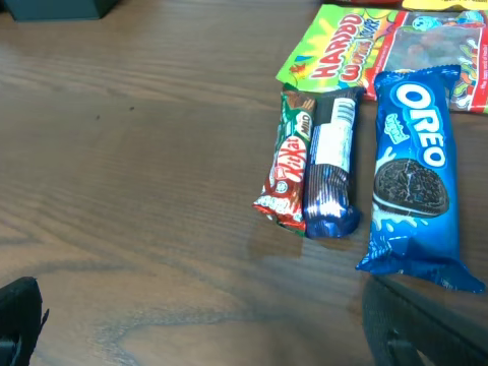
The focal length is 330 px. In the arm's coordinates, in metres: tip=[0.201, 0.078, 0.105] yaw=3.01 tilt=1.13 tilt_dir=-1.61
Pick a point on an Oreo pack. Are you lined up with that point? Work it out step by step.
Oreo pack: pixel (413, 177)
Where the gripper would land if lowered straight down: below the picture
Gap right in the picture ≈ 0.116 m
Gap up in the picture ≈ 0.094 m
Picture right, in the arm's axes = (cos(yaw), sin(yaw)) = (cos(3.01), sin(3.01)) = (-0.991, 0.131)
Picture up, in the arm's axes = (-sin(yaw), cos(yaw)) = (-0.131, -0.991)
Move = gap right × picture right + gap up × picture up = 0.116 × (-0.991, 0.131) + 0.094 × (-0.131, -0.991) = (-0.127, -0.078) m
New position = tip + move = (0.201, 0.078) + (-0.127, -0.078) = (0.074, 0.000) m
Distance to move = √((-0.127)² + (-0.078)²) = 0.149 m
Lined up (within 0.02 m)? 0.149 ≥ 0.02, so no
